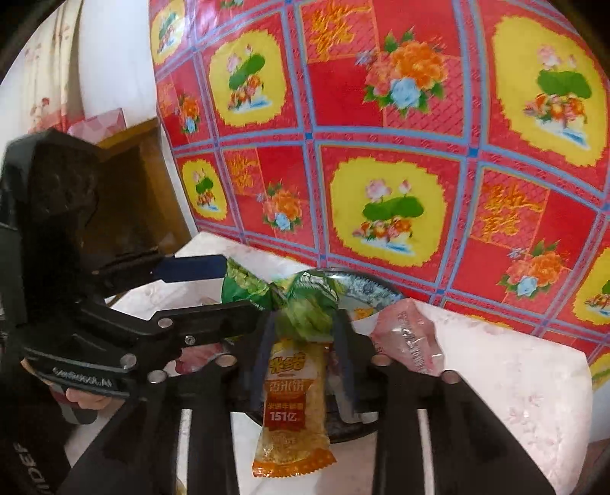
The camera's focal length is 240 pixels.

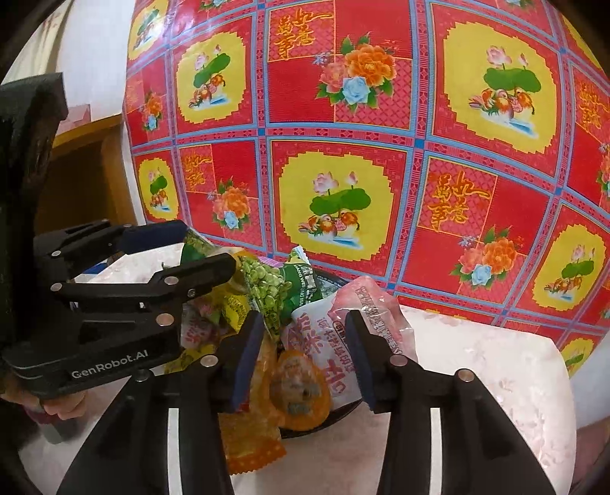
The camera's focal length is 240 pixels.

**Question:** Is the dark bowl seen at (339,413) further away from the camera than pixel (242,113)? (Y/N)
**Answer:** N

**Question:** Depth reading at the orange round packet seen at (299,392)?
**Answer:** roughly 4.5 in

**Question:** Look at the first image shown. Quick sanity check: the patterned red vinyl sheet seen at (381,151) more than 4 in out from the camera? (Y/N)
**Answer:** Y

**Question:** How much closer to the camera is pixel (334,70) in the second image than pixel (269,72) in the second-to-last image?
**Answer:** 1.0 in

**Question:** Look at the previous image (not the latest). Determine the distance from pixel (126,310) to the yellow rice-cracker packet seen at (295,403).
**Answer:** roughly 11.2 in

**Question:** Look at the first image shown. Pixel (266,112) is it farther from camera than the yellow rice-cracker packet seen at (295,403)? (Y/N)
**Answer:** Y

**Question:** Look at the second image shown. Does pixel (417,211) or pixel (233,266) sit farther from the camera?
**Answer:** pixel (417,211)

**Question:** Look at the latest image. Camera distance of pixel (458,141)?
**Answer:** roughly 5.6 in

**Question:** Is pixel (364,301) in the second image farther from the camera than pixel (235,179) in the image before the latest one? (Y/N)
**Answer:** N

